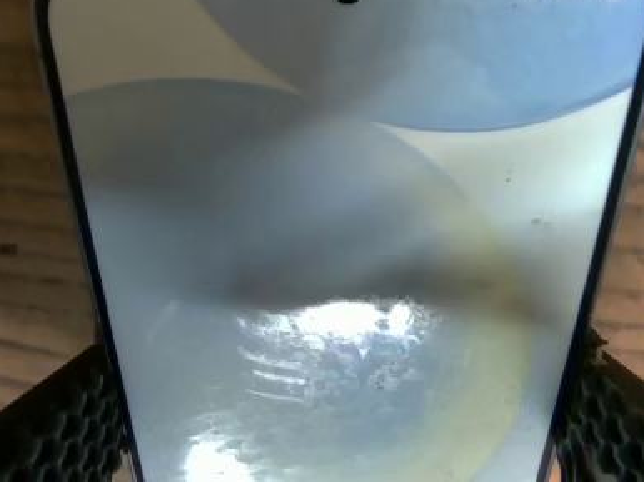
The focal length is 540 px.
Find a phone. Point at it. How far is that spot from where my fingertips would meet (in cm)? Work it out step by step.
Where the fingertips would meet: pixel (312, 374), depth ≈ 9.5 cm
Phone: pixel (347, 105), depth ≈ 6.6 cm
Ahead = object depth - fingertip depth = 6.6 - 9.5 = -2.9 cm
Right of the fingertips ≈ 0.5 cm
Down from the fingertips ≈ -4.3 cm
Straight-line distance = √(ahead² + right² + down²) = √((-2.9)² + 0.5² + (-4.3)²) = 5.2 cm
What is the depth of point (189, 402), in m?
0.087
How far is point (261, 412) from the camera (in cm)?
8.8
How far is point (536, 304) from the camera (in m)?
0.078
